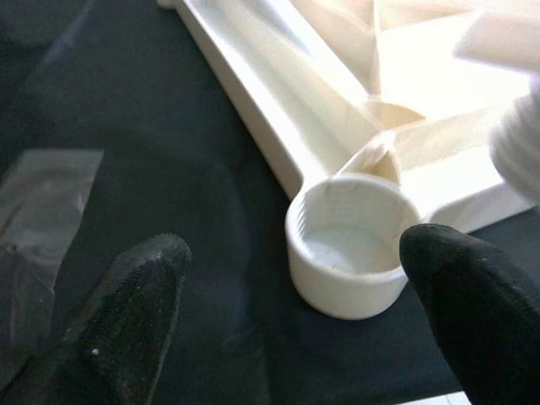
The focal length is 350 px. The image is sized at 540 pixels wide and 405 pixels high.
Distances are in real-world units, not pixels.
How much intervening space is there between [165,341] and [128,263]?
0.023 m

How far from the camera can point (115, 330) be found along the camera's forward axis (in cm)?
6.0

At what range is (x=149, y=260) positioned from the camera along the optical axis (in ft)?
0.252

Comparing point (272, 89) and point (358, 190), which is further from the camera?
point (272, 89)

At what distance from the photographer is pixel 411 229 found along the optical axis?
9.8 centimetres

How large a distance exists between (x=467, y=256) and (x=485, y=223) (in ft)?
0.448

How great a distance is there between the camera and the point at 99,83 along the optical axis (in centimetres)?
31.2

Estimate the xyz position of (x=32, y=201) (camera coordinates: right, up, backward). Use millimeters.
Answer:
(-147, -1, -205)

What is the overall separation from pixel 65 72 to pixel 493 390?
39.5 centimetres

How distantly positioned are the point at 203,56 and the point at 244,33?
0.049 m

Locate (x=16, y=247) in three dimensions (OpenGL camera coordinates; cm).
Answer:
(-13.8, -2.6, -18.0)

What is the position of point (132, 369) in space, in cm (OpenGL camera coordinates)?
(-2.8, -3.3, -6.6)

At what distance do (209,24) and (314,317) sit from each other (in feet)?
0.978

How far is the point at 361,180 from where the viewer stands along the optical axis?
0.164 metres

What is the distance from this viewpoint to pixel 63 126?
263mm

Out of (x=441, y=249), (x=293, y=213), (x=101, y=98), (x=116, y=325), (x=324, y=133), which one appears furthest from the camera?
(x=101, y=98)

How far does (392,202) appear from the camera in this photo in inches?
6.22

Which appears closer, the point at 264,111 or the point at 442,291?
the point at 442,291

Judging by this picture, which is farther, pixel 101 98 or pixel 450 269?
pixel 101 98

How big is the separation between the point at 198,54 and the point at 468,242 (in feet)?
1.071

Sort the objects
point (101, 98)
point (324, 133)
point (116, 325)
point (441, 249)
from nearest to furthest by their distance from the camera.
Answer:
1. point (116, 325)
2. point (441, 249)
3. point (324, 133)
4. point (101, 98)

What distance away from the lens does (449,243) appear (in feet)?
0.263

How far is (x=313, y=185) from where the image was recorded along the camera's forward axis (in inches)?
6.47
